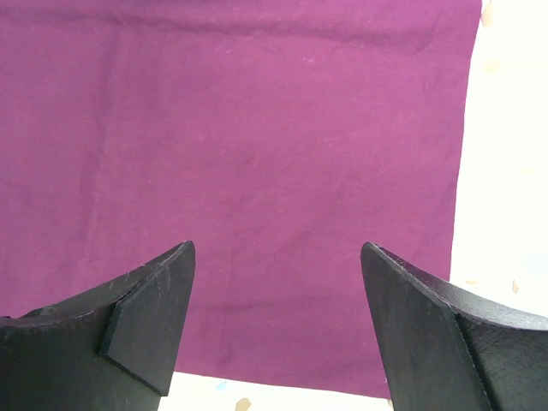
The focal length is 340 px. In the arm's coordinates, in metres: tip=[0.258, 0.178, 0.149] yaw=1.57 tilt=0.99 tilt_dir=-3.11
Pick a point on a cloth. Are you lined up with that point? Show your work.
Cloth: at (280, 134)
Spot straight below the gripper: (287, 249)
Error right in the picture ~ -0.005 m
Error up in the picture ~ 0.096 m
Picture right, in the arm's axes = (cos(yaw), sin(yaw)) = (cos(1.57), sin(1.57)) = (0.001, 1.000)
Picture up, in the arm's axes = (-sin(yaw), cos(yaw)) = (-1.000, 0.001)
Move = error right * picture right + error up * picture up = -0.005 * (0.001, 1.000) + 0.096 * (-1.000, 0.001) = (-0.096, -0.005) m
Target = tip + move = (0.258, 0.178) + (-0.096, -0.005) = (0.162, 0.173) m
Length of the move = sqrt((-0.096)**2 + (-0.005)**2) = 0.096 m
Lined up (within 0.02 m)? 0.096 >= 0.02, so no
